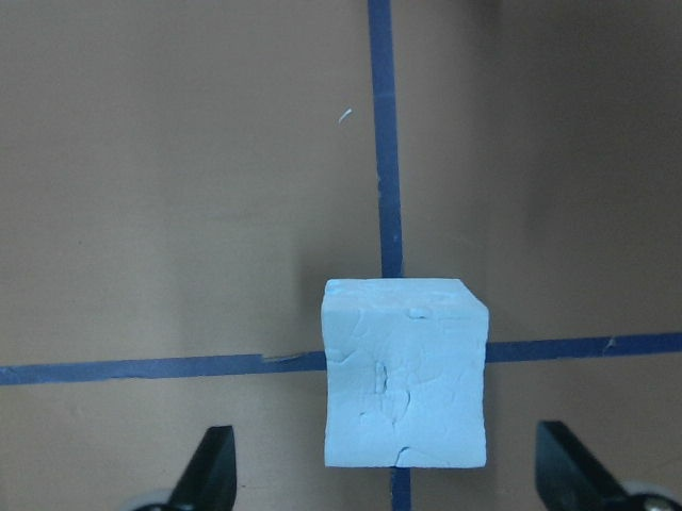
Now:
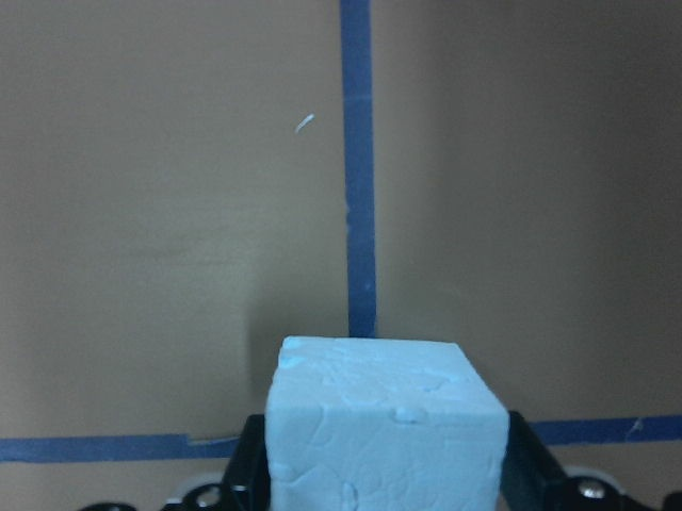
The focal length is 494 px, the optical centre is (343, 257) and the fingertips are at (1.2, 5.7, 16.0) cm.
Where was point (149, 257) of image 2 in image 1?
[231, 219]
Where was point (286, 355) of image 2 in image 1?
[330, 288]
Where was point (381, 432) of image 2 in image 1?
[401, 325]
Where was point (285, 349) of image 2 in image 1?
[329, 286]
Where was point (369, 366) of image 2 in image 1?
[391, 292]
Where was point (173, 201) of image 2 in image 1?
[248, 177]
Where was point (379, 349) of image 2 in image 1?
[399, 283]
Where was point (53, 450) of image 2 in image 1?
[161, 368]
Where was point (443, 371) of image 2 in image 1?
[446, 292]
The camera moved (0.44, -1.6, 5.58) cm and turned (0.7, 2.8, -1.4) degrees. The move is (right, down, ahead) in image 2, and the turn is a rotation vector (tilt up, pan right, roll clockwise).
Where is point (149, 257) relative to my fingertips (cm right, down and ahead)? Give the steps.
Same point in image 1: (231, 219)
Lens distortion: small
Without the rotation = (231, 219) rotated by (-0.7, -2.8, 1.4) degrees = (206, 222)
Disparity in x = 206 - 149 = 57 px
Pixels from centre = 206 - 343 = -137 px
Depth = (focal length × move right - pixels from centre × move ahead) / disparity = (494 × 0.44 - (-137) × 5.58) / 57 = (217.36 - (-764.46)) / 57 = 981.82 / 57 = 17.2 cm
Right of the camera = (x - centre x) × depth / focal length = (149 - 343) × 17.2 / 494 = -6.8 cm
Down from the camera = (y - centre y) × depth / focal length = (257 - 257) × 17.2 / 494 = 0.0 cm
From the fingertips = (right, down, depth) - fingertips = (-6.8, 0.0, 17.2) - (1.2, 5.7, 16.0) = (-8.0, -5.7, 1.2) cm
Between the fingers? no
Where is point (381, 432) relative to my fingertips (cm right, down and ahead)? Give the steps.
Same point in image 1: (401, 325)
Lens distortion: small
Without the rotation = (401, 325) rotated by (-0.7, -2.8, 1.4) degrees = (375, 332)
Disparity in y = 332 - 432 = -100 px
Pixels from centre = 332 - 257 = 75 px
Depth = (focal length × move down - pixels from centre × move ahead) / disparity = (494 × (-1.6) - 75 × 5.58) / (-100) = (-790.4 - 418.5) / (-100) = -1208.9 / (-100) = 12.1 cm
Right of the camera = (x - centre x) × depth / focal length = (381 - 343) × 12.1 / 494 = 0.9 cm
Down from the camera = (y - centre y) × depth / focal length = (432 - 257) × 12.1 / 494 = 4.3 cm
From the fingertips = (right, down, depth) - fingertips = (0.9, 4.3, 12.1) - (1.2, 5.7, 16.0) = (-0.3, -1.4, -3.9) cm
Between the fingers? no
